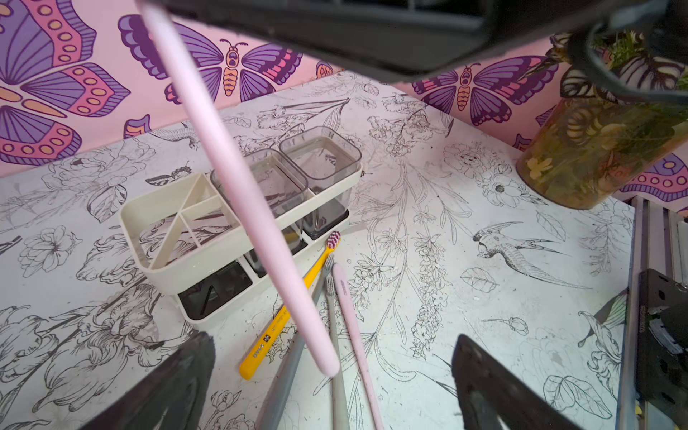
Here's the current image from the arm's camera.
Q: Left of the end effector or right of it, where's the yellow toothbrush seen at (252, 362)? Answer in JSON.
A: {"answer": "left"}
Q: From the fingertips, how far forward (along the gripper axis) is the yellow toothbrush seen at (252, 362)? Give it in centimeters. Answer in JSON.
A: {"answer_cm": 8.0}
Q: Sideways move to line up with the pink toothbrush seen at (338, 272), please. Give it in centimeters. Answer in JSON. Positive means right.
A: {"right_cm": 0.7}
